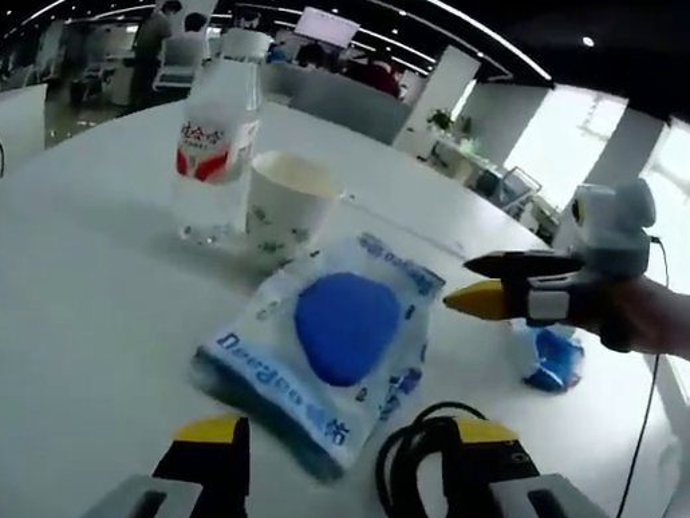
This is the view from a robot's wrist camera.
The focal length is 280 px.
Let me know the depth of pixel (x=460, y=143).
295.2 centimeters

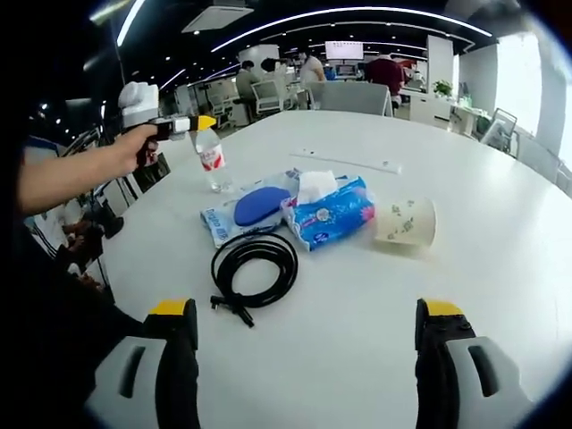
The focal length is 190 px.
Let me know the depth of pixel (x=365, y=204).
28.9 centimeters

